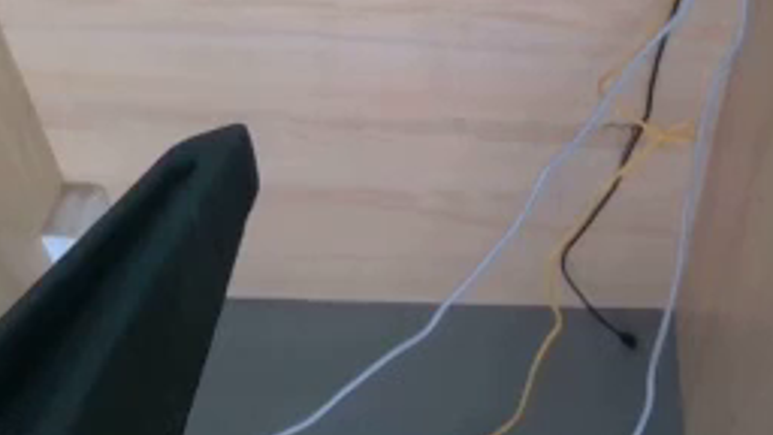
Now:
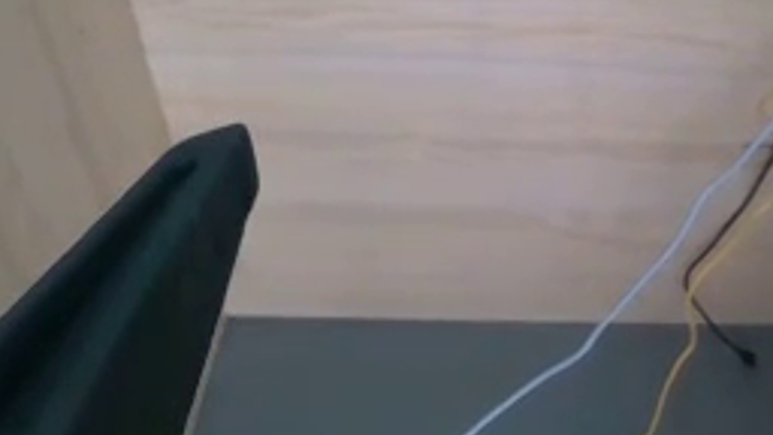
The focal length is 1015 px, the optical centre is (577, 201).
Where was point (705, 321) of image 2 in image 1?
[582, 304]
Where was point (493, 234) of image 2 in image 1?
[368, 213]
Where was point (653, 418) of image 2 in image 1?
[527, 399]
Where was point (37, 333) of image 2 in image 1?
on the gripper
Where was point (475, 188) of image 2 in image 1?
[344, 167]
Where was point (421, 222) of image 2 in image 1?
[295, 199]
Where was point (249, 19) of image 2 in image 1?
out of view
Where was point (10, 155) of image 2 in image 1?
out of view
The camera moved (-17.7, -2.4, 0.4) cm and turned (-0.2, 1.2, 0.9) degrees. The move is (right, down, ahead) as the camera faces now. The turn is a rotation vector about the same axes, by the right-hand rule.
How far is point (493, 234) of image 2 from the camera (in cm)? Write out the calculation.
In image 1: (368, 213)
Lens distortion: small
With the camera's turn undone = (368, 213) rotated by (0.2, -1.2, -0.9) degrees = (346, 213)
Shift in x = 346 - 493 = -147 px
Pixels from centre = 346 - 577 = -231 px
Depth = (focal length * move right - pixels from centre * move ahead) / shift = (1015 * (-17.7) - (-231) * 0.4) / (-147) = (-17965.5 - (-92.4)) / (-147) = -17873.1 / (-147) = 121.6 cm
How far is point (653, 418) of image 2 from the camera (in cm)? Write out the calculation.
In image 1: (527, 399)
Lens distortion: small
With the camera's turn undone = (527, 399) rotated by (0.2, -1.2, -0.9) degrees = (509, 396)
Shift in x = 509 - 653 = -144 px
Pixels from centre = 509 - 577 = -68 px
Depth = (focal length * move right - pixels from centre * move ahead) / shift = (1015 * (-17.7) - (-68) * 0.4) / (-144) = (-17965.5 - (-27.2)) / (-144) = -17938.3 / (-144) = 124.6 cm
